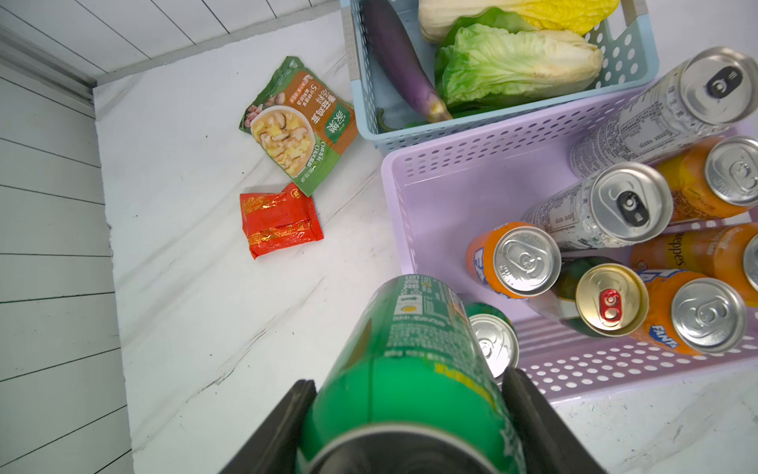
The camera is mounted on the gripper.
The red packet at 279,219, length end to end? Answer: 9.4 centimeters.
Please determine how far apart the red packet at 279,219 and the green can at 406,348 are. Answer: 30.5 centimeters.
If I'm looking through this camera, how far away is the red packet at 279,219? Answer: 33.6 centimeters.
